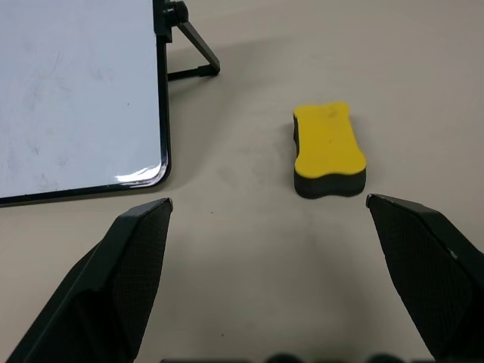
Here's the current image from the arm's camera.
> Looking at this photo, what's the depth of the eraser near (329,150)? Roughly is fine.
Approximately 6 in.
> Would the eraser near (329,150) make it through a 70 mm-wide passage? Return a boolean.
True
